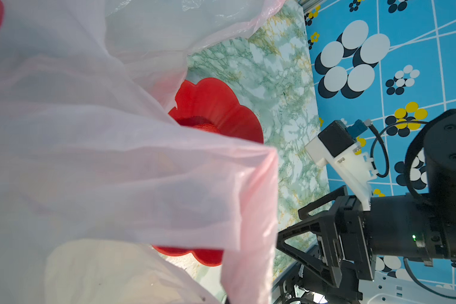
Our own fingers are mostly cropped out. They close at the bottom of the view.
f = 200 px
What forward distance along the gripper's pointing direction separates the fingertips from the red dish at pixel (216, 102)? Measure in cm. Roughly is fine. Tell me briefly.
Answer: 28 centimeters or so.
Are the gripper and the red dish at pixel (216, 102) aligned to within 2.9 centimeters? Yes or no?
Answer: no
